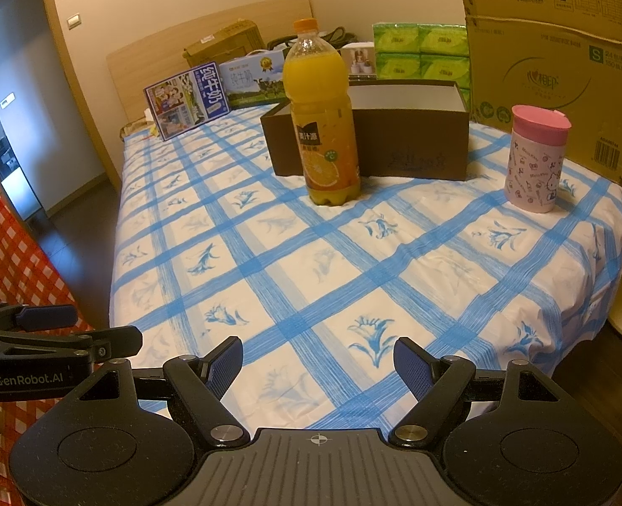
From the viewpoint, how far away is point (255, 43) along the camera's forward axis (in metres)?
1.468

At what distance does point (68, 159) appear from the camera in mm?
2179

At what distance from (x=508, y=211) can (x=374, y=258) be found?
0.691ft

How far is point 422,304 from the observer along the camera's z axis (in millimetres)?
299

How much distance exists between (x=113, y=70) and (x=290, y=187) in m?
1.639

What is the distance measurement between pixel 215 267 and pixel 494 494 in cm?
40.7

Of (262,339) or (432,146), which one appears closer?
(262,339)

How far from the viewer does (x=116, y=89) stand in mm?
1376

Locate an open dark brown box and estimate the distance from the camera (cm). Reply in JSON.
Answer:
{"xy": [408, 140], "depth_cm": 44.4}

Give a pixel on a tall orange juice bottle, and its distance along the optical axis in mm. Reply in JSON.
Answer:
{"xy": [324, 119], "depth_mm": 387}

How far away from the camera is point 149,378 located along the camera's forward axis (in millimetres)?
80

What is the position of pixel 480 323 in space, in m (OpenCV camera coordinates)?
(0.157, 0.065, 0.258)

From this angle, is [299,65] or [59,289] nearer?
[299,65]

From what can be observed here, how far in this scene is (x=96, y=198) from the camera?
7.656 feet

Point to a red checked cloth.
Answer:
(12, 254)

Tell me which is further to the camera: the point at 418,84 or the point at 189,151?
the point at 189,151

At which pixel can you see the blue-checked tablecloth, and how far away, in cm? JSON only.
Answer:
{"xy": [319, 279], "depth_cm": 35.5}

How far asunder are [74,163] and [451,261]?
315.1 cm

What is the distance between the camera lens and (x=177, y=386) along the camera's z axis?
7.2 cm

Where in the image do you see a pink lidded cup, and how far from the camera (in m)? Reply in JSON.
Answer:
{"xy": [537, 159], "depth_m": 0.323}

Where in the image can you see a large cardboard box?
(559, 81)

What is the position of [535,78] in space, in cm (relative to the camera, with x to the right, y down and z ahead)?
(43.8, -35.2, 43.0)

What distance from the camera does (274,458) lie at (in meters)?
0.050
